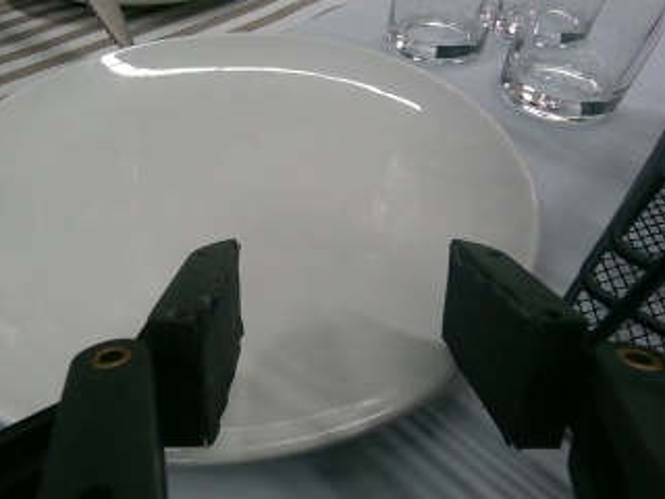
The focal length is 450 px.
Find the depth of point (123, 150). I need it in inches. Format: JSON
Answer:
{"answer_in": 7}
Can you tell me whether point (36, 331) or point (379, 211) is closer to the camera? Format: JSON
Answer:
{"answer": "point (36, 331)"}
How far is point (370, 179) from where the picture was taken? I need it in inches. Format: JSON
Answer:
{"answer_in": 7}
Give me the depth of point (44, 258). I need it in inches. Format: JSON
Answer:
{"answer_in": 6}
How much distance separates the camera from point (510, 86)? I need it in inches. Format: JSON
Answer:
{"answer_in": 9}
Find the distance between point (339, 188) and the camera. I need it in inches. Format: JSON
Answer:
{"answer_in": 7}
